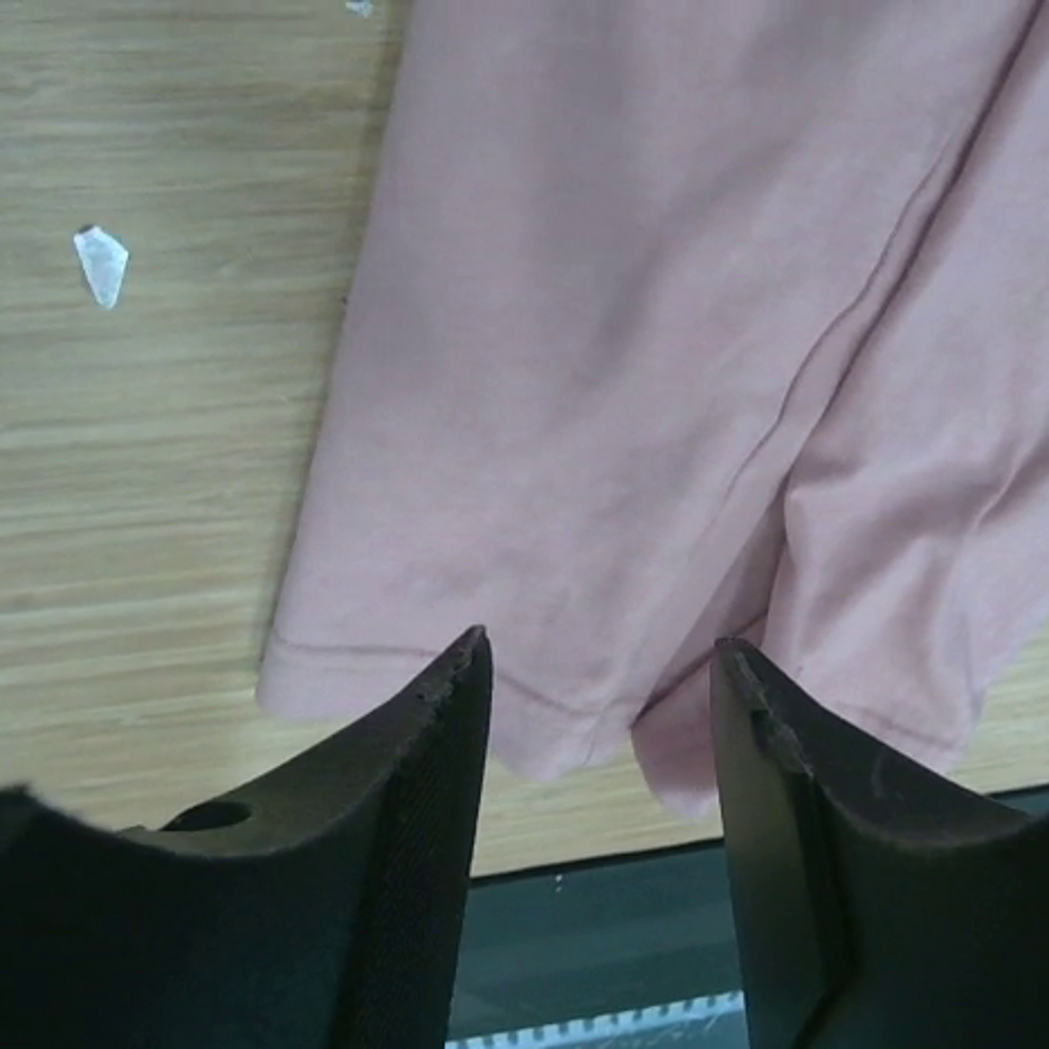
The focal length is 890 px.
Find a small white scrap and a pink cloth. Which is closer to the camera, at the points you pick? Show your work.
Small white scrap: at (102, 252), depth ≈ 17.1 cm
Pink cloth: at (791, 324), depth ≈ 20.9 cm
Comparison: 17.1 < 20.9
Closer to the camera: small white scrap
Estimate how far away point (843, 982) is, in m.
0.06
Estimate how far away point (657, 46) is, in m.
0.17
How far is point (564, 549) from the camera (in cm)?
23.5
